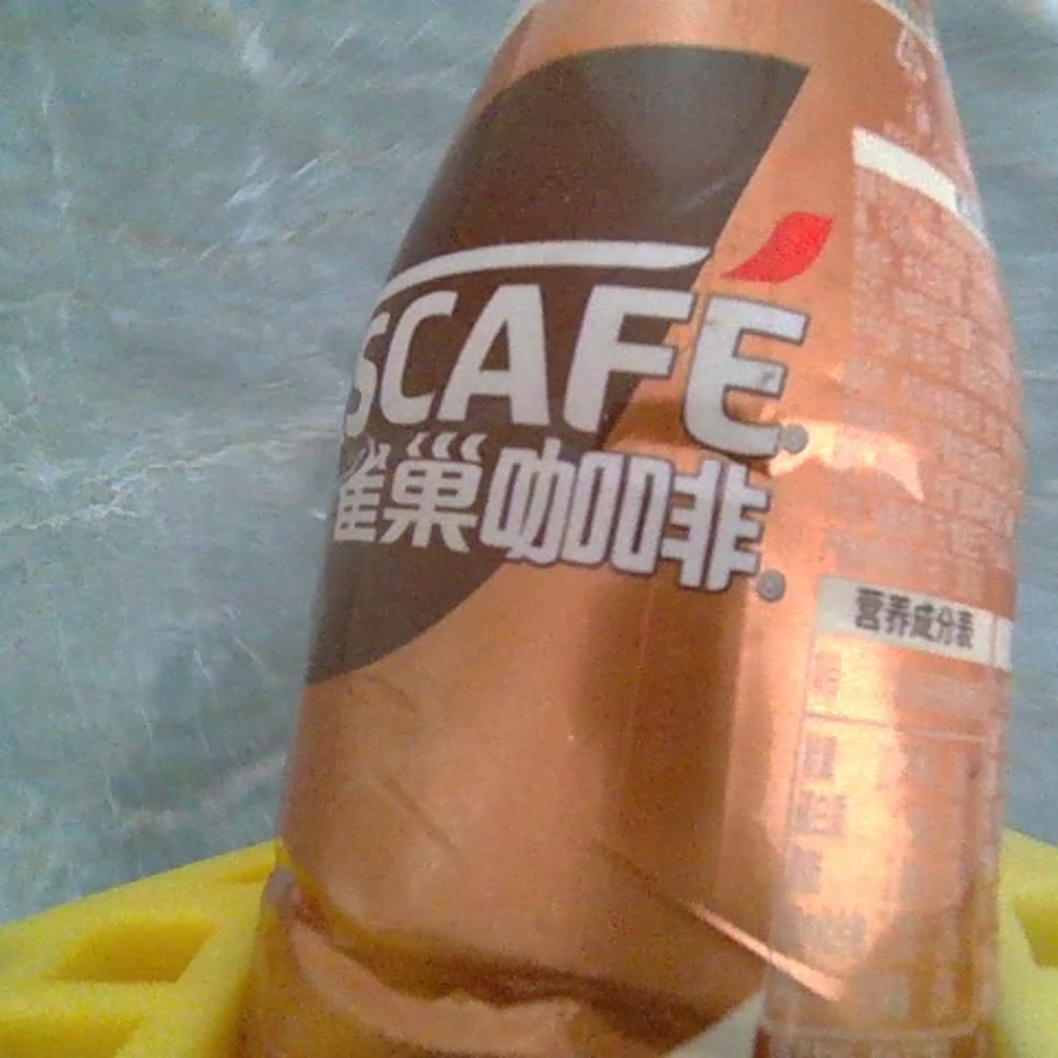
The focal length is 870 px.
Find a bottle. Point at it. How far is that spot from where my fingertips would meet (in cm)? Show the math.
Where the fingertips would meet: pixel (591, 851), depth ≈ 9.4 cm
Bottle: pixel (646, 765), depth ≈ 5.2 cm
Ahead = object depth - fingertip depth = 5.2 - 9.4 = -4.2 cm
Right of the fingertips ≈ 0.3 cm
Down from the fingertips ≈ -2.0 cm
Total distance = √(ahead² + right² + down²) = √((-4.2)² + 0.3² + (-2.0)²) = 4.7 cm
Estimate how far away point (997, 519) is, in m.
0.064
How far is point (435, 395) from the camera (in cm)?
6.2
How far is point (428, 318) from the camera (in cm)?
6.4
